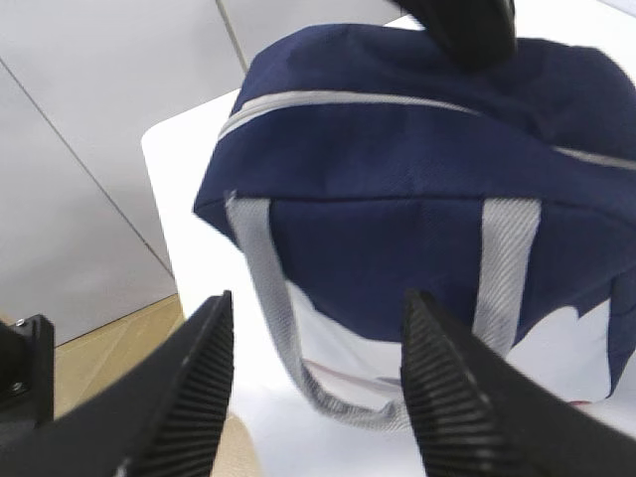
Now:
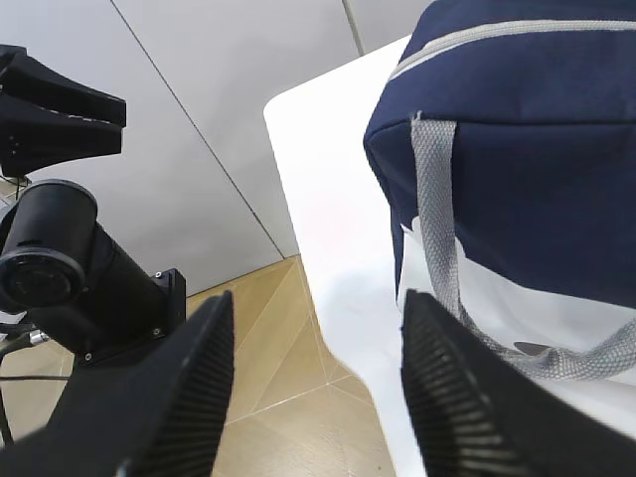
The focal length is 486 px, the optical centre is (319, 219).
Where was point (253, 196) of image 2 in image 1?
[144, 227]
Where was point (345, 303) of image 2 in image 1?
hidden
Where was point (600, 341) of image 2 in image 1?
hidden
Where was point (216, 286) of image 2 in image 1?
[107, 325]
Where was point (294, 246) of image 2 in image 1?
hidden
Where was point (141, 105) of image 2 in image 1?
[10, 135]
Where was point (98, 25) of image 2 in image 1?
out of view
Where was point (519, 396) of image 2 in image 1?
on the gripper
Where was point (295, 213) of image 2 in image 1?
[172, 251]
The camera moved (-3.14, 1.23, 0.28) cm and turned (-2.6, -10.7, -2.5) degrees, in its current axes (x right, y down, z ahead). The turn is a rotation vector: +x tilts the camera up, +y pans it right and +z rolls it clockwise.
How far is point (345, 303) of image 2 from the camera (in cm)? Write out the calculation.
Same point in image 1: hidden, so can't triangulate
Depth: about 43.7 cm
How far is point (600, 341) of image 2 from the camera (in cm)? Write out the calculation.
Same point in image 1: hidden, so can't triangulate
Depth: about 22.4 cm
